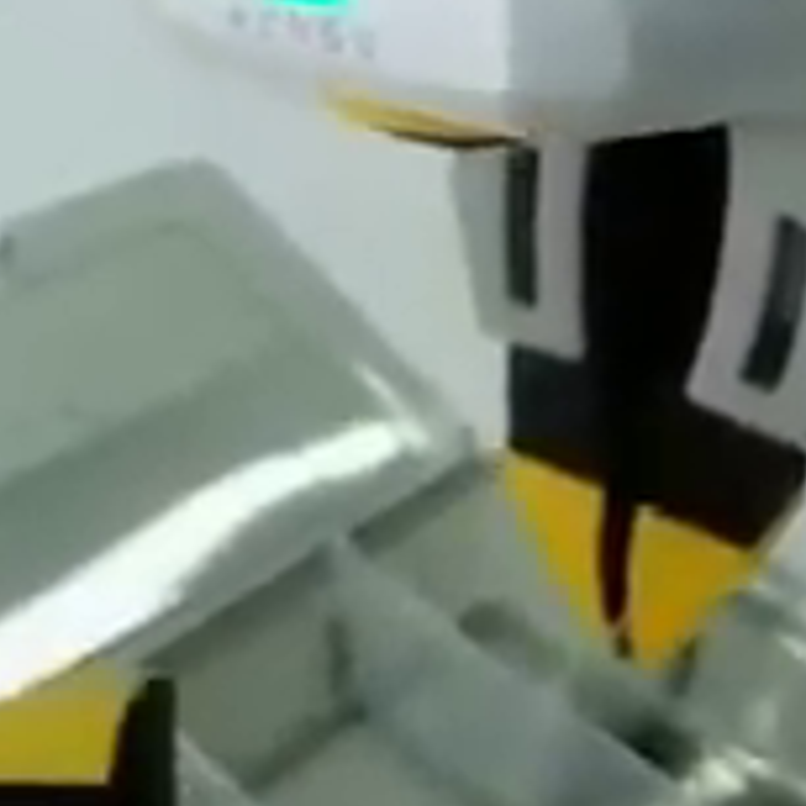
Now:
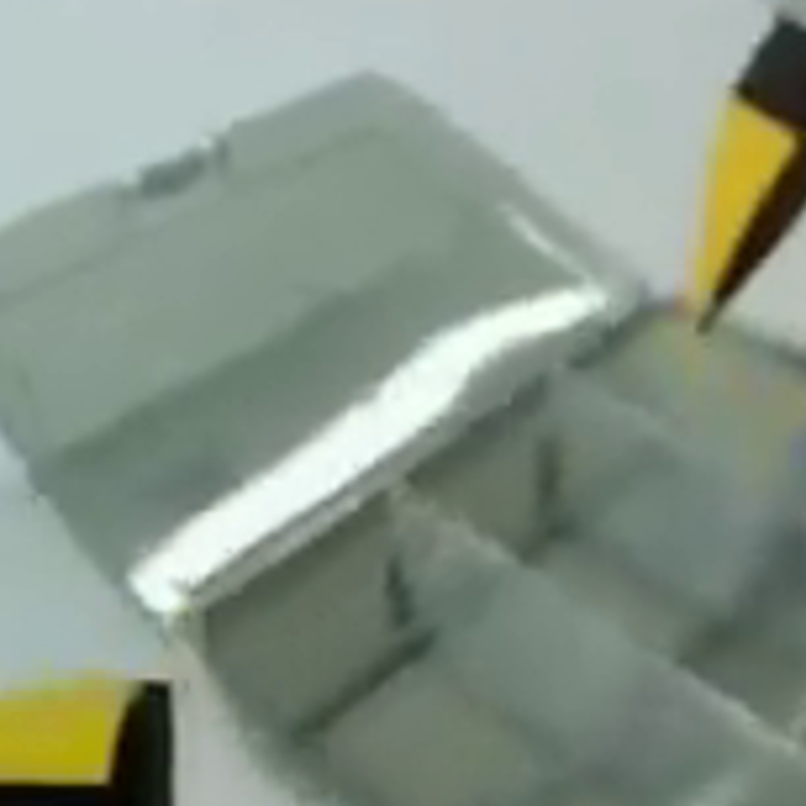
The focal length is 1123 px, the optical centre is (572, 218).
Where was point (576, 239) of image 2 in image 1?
[397, 370]
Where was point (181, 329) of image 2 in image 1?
out of view
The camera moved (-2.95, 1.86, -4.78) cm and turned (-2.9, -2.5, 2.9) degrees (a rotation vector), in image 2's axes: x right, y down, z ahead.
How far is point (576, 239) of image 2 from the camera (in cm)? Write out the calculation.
Same point in image 1: (397, 370)
Lens distortion: small
Corrected for the turn = (397, 370) rotated by (2.9, 2.5, -2.9) degrees = (454, 319)
Parallax in x = 454 − 576 = -122 px
Pixels from centre = 454 − 572 = -118 px
Depth = (focal length × move right − pixels from centre × move ahead) / parallax = (1123 × (-2.95) − (-118) × (-4.78)) / (-122) = (-3312.85 − 564.04) / (-122) = -3876.89 / (-122) = 31.8 cm
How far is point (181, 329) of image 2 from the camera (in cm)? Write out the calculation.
Same point in image 1: out of view, so can't triangulate
Depth ≈ 27.0 cm
